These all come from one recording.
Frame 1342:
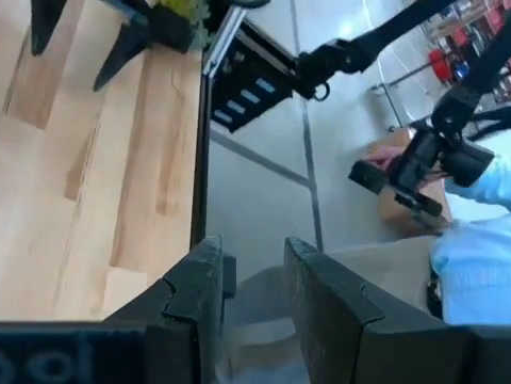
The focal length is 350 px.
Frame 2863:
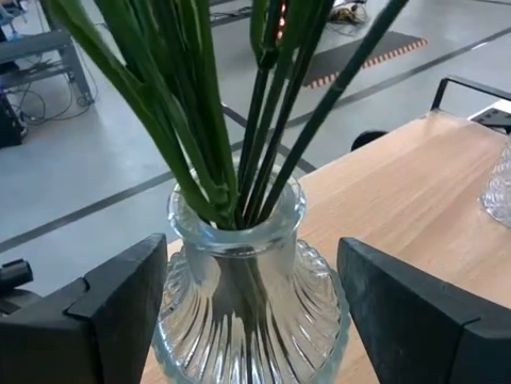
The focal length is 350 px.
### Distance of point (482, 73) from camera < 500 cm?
yes

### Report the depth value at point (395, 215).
24.7 cm

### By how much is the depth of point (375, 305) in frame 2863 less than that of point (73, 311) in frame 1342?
19.8 cm

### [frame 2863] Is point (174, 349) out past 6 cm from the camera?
yes

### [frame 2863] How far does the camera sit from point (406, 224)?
24.0 cm

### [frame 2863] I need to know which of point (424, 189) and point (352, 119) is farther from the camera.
point (352, 119)

